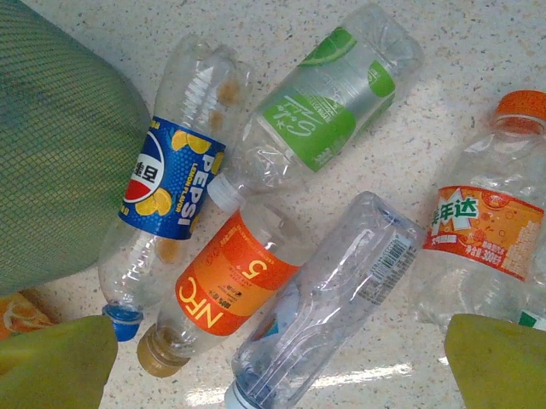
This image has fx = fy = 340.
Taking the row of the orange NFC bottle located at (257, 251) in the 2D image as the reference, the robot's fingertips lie below it.
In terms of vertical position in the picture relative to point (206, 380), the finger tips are further up.
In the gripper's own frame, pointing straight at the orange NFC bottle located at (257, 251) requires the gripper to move down.
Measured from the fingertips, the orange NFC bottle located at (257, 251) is 4.4 inches away.
